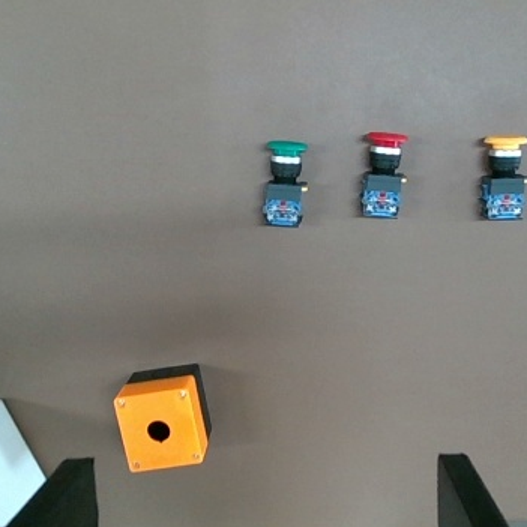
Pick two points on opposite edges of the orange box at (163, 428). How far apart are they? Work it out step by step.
Actual size ~ 9.5 cm
Opposite edges: (154, 369), (170, 465)
Size in the image = sqrt((170 - 154)**2 + (465 - 369)**2) = 97 px
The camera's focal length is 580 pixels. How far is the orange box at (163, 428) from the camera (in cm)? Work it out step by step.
Distance from the camera = focal length * actual size / size in the image = 580 * 9.5 / 97 = 56.8 cm
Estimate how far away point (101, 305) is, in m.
0.583
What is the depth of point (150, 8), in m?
0.525
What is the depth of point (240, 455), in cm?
61.7
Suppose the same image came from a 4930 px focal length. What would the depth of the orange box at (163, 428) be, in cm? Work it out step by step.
Distance from the camera = focal length * actual size / size in the image = 4930 * 9.5 / 97 = 482.8 cm
